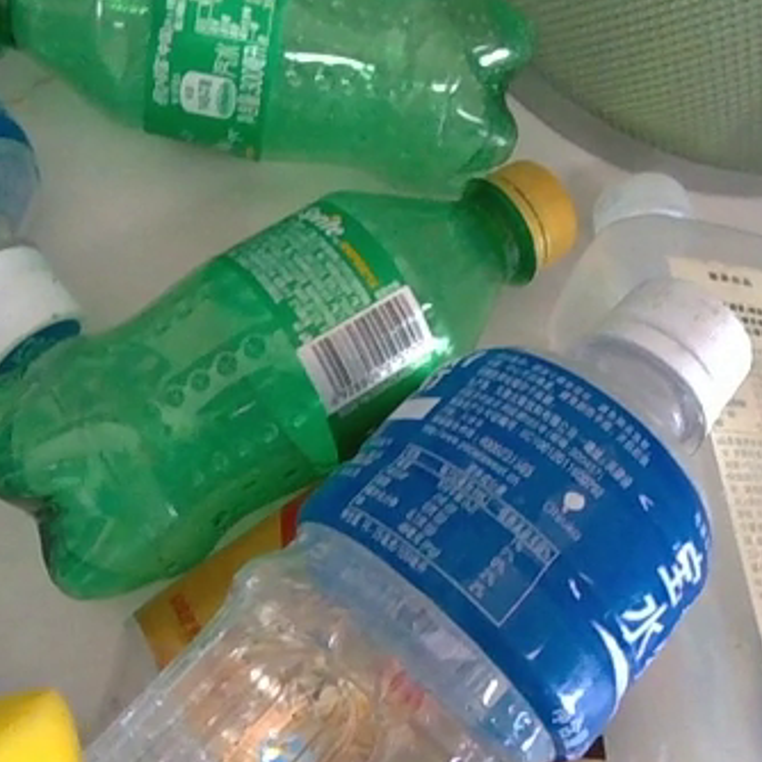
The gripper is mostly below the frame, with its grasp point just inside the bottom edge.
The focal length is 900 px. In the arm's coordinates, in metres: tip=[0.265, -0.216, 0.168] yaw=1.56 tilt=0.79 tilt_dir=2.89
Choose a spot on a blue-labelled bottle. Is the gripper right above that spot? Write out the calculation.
Blue-labelled bottle: pixel (484, 564)
Spot straight below the gripper: (362, 724)
Error right in the image ≈ 0.017 m
Error up in the image ≈ 0.022 m
Image right, in the arm's axes = (cos(yaw), sin(yaw)) = (cos(1.56), sin(1.56)) = (0.011, 1.000)
Image up, in the arm's axes = (-sin(yaw), cos(yaw)) = (-1.000, 0.011)
Move = error right × image right + error up × image up = 0.017 × (0.011, 1.000) + 0.022 × (-1.000, 0.011) = (-0.022, 0.017) m
Target = tip + move = (0.265, -0.216) + (-0.022, 0.017) = (0.243, -0.199) m
Distance to move = √((-0.022)² + 0.017²) = 0.028 m
Lined up (within 0.02 m)? 0.028 ≥ 0.02, so no
